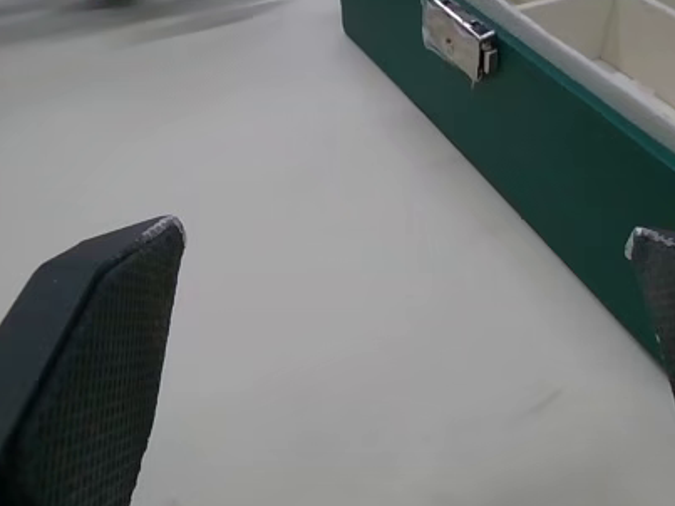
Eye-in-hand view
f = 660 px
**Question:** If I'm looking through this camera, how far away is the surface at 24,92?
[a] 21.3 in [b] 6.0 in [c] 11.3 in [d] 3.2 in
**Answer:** [c] 11.3 in

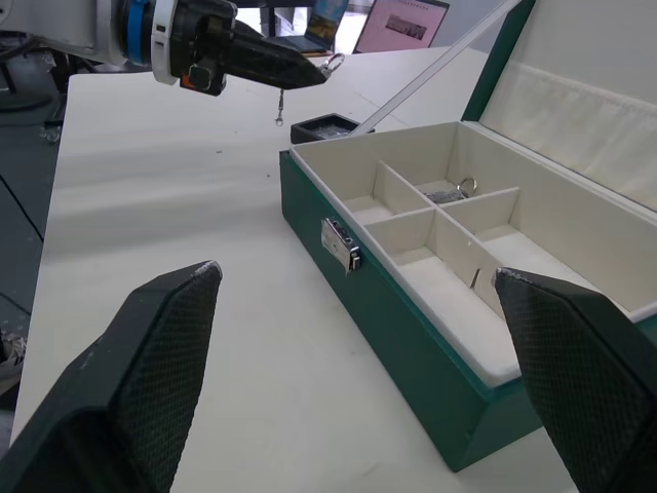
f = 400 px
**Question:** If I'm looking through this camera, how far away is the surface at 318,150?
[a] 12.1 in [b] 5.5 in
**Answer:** [a] 12.1 in

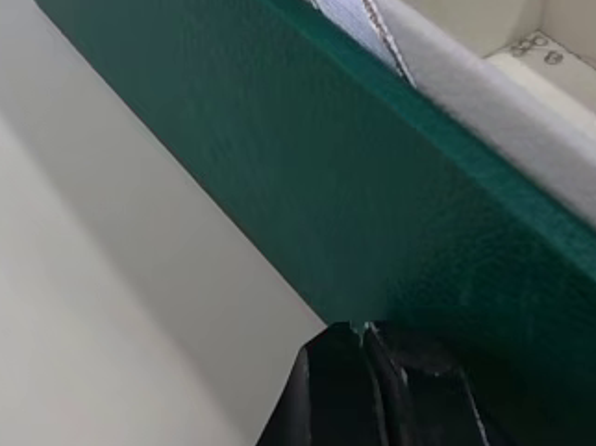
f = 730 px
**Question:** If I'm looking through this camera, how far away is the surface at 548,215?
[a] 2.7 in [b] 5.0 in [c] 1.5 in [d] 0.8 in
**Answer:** [a] 2.7 in

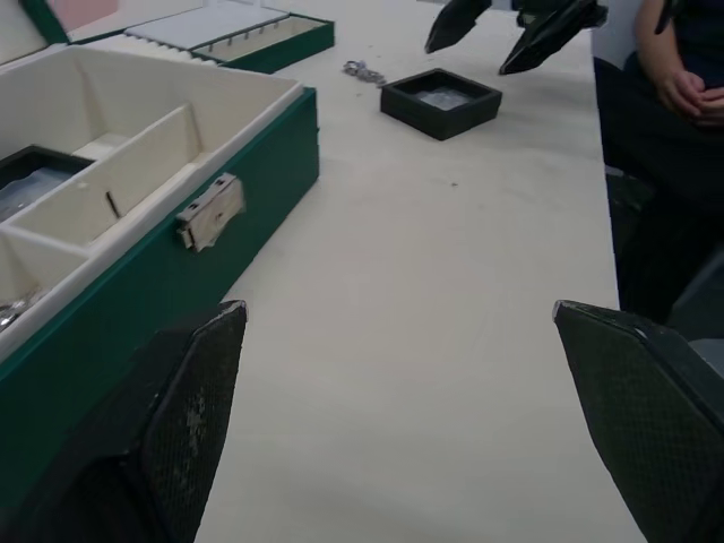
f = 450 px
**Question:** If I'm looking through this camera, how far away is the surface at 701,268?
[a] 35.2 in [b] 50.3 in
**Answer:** [a] 35.2 in

